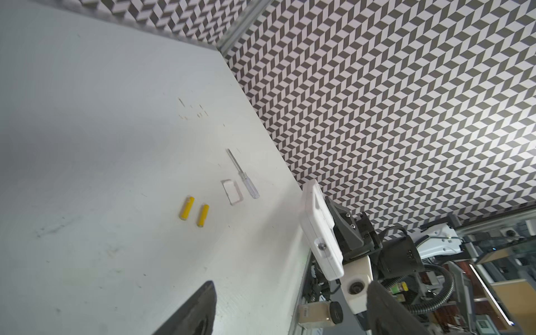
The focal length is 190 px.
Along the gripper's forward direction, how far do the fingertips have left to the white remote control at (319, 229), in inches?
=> About 3.5 inches.
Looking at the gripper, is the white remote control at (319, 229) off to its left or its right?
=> Right.
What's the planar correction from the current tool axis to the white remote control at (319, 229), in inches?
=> 1.3 inches right, 1.4 inches down.
